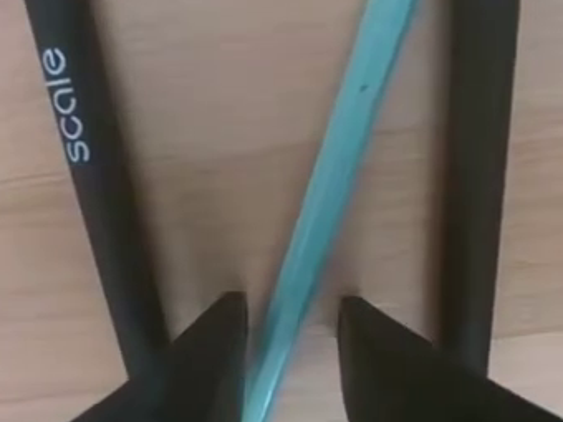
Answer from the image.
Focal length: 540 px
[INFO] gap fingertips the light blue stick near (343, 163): 3 cm.
